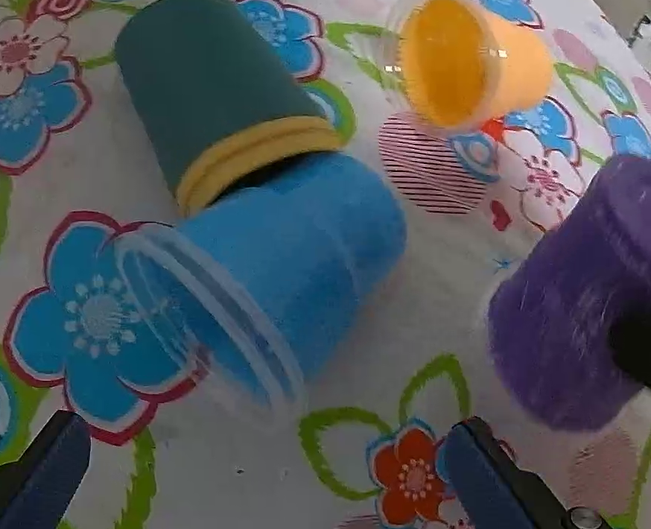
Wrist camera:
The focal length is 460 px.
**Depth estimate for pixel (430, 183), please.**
Pixel (430, 183) lies at roughly 22 centimeters from the camera.

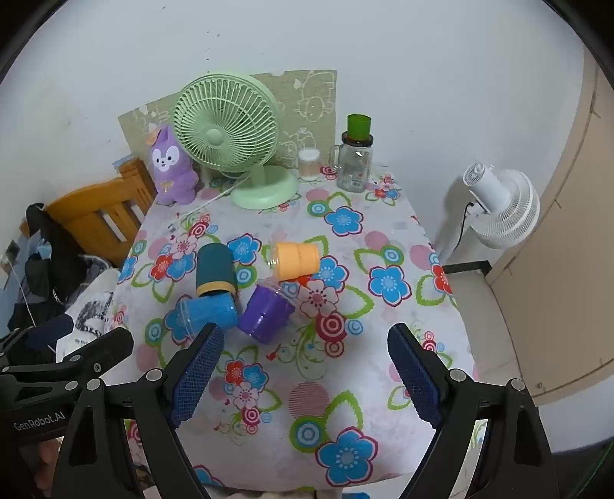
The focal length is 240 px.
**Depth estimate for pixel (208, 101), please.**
Pixel (208, 101) lies at roughly 29 centimeters from the camera.

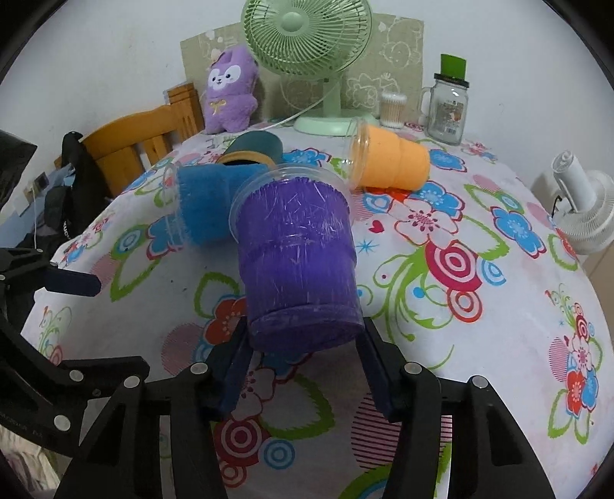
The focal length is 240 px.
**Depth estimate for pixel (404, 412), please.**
Pixel (404, 412) lies at roughly 6 centimeters from the camera.

